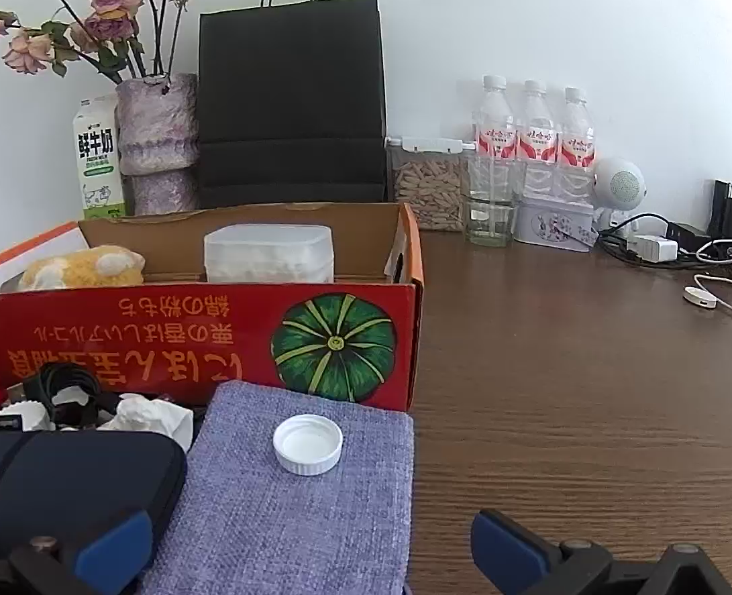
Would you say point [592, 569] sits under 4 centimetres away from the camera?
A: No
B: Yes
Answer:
A
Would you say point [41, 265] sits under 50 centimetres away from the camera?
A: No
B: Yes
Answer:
B
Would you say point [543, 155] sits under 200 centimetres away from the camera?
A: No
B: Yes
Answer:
B
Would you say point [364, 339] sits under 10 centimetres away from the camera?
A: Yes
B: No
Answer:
B
